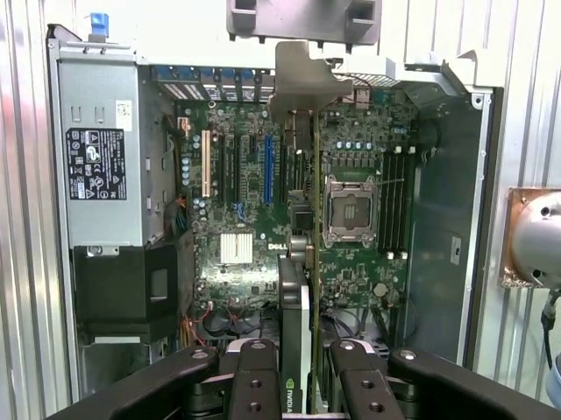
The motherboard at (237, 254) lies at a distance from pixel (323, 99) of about 37.4 cm.
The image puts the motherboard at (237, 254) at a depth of 47.6 cm.
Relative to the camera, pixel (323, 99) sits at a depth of 12.2 cm.
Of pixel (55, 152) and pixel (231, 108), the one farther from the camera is pixel (231, 108).
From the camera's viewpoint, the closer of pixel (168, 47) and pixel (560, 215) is pixel (168, 47).
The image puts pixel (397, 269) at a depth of 50.4 cm.
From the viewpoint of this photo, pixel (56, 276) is 48.0 cm away.
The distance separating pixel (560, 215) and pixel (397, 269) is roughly 24.9 cm.
